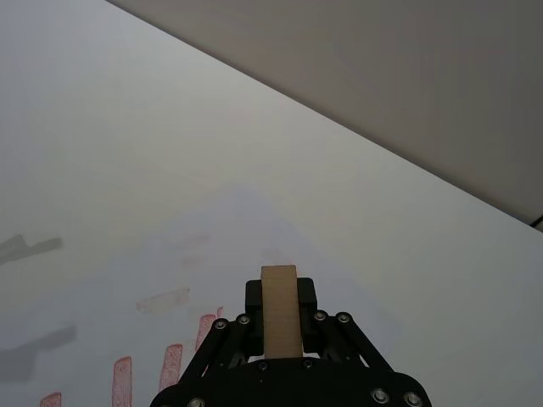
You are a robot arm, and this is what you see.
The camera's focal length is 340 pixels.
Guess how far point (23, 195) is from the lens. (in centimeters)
Maybe 31.5 cm.
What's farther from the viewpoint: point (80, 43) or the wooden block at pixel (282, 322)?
The more distant is point (80, 43).
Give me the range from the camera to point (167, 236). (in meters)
It's 0.304 m away.
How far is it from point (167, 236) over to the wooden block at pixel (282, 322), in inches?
Just about 7.2 in.
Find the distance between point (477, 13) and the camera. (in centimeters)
The depth is 26.9 cm.
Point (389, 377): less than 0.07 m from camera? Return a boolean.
False
